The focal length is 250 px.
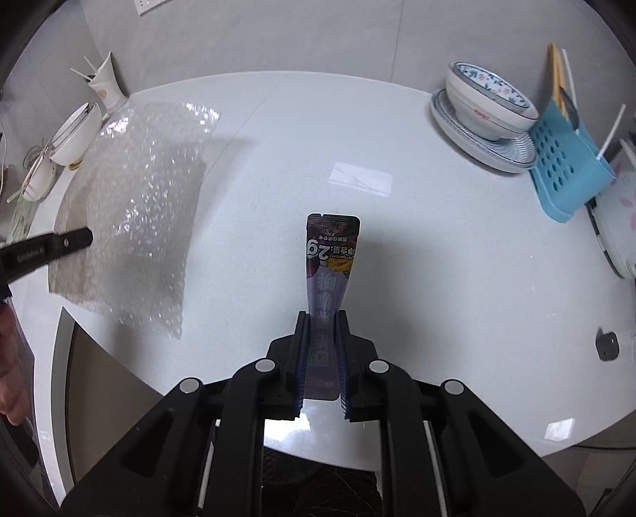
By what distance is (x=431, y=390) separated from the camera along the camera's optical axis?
6.8 centimetres

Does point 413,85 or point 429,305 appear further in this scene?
point 413,85

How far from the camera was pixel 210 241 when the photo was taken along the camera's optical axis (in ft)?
0.786

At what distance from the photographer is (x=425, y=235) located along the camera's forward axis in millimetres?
238

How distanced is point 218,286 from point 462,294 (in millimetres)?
239

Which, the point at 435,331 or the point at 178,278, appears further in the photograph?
the point at 178,278

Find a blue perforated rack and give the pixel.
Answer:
(564, 167)

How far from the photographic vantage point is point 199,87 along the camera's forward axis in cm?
38.3

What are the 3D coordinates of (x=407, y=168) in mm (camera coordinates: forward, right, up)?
(272, 101, 110)

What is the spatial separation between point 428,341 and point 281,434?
0.155 m

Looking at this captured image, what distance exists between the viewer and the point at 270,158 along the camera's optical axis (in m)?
0.281

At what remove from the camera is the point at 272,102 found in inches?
13.08

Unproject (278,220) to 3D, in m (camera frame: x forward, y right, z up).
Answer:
(0.246, -0.046, 0.039)

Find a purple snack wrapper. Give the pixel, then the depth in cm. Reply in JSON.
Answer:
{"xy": [330, 258], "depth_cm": 12.3}

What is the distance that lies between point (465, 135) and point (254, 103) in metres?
0.325

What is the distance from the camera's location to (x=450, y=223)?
243mm

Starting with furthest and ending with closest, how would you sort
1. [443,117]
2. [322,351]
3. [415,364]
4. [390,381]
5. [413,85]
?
[413,85], [443,117], [415,364], [322,351], [390,381]

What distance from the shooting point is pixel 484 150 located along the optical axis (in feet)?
0.787

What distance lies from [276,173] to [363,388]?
254mm
